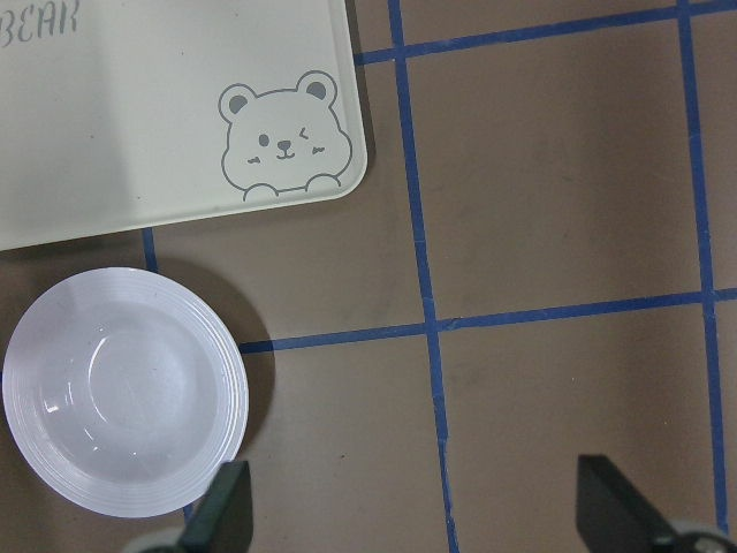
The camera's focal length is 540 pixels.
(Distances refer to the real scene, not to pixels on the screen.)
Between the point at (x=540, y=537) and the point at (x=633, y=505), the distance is 42.9cm.
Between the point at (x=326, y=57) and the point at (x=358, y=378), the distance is 28.3cm.
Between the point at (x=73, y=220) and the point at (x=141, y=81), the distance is 14.0cm.
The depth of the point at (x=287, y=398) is 49.3cm.
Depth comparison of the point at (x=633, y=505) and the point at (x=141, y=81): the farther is the point at (x=141, y=81).
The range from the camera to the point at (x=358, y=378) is 48.7cm.
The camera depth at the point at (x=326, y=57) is 45.9cm.
